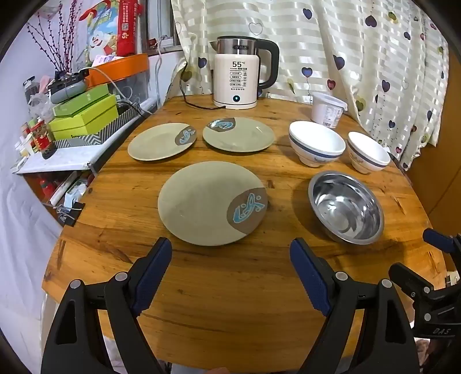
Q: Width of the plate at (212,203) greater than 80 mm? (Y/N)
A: Y.
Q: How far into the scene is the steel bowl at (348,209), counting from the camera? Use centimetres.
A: 23.4 cm.
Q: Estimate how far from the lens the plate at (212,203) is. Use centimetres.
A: 24.4 cm.
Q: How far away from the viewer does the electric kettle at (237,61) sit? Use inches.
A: 15.6 in.
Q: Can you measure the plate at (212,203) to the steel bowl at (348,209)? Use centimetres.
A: 21.3 cm.
